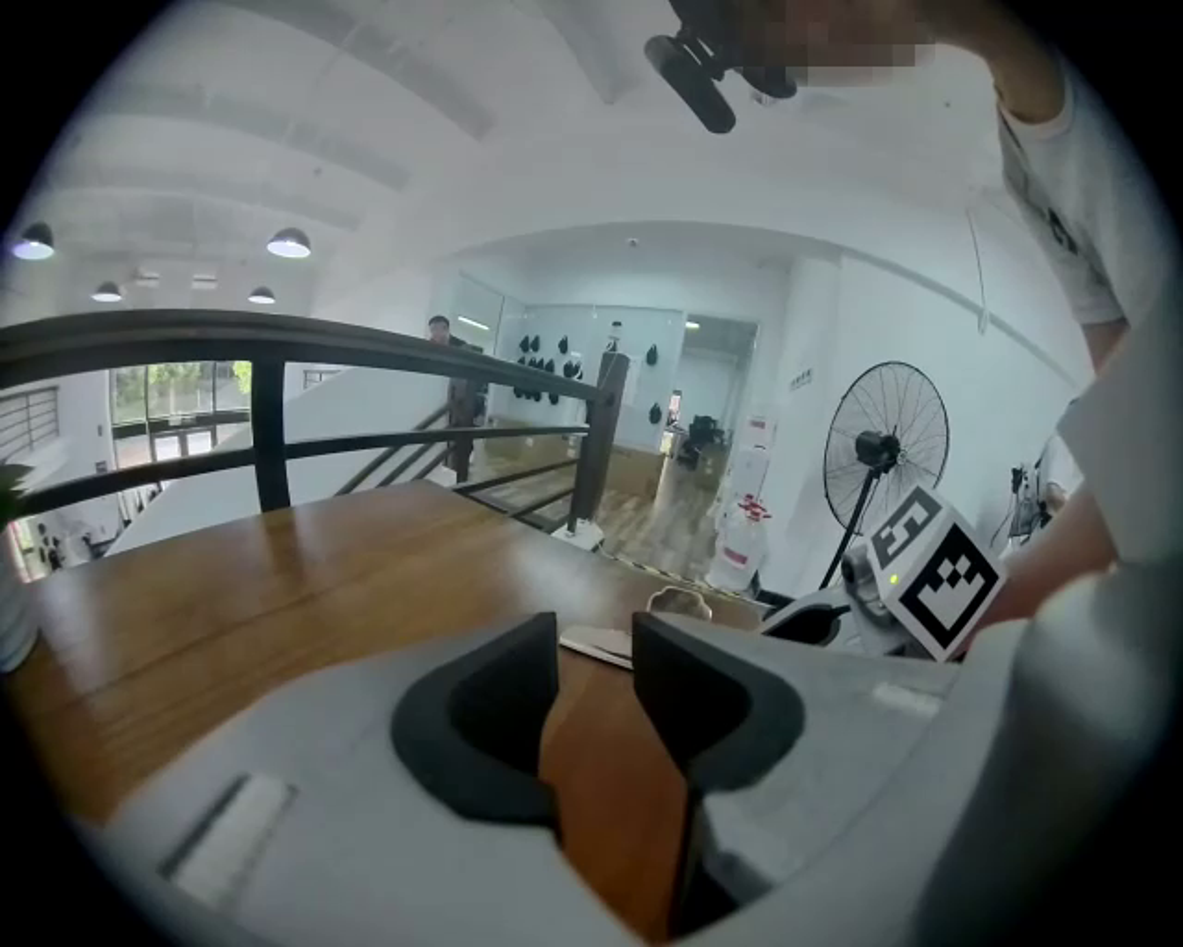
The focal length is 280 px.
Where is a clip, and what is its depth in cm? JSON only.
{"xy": [675, 602], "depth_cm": 23.5}
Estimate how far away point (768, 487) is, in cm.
200.3
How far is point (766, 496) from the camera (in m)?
1.984
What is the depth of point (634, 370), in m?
3.415
